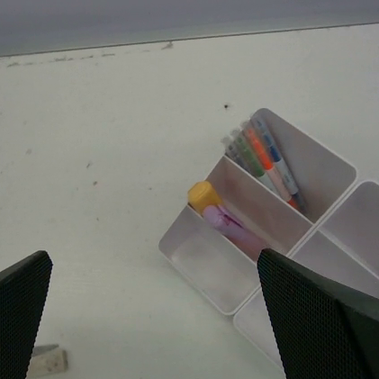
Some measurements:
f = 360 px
1. How distant is the white divided container at (209, 264) from the gripper fingertips? Tell me briefly.
Looks like 249 millimeters.
2. Am I, at my fingertips, closer than 300 millimeters to the yellow-capped purple marker at (222, 215)? True or false?
true
3. Along the direction of approach, how far does the grey eraser at (47, 361) lie ahead of the tips? Tell me briefly.
33 millimeters forward.
4. The gripper needs to line up with the grey eraser at (47, 361); what side-to-side move does that take? Tell me briefly.
118 millimeters to the left.
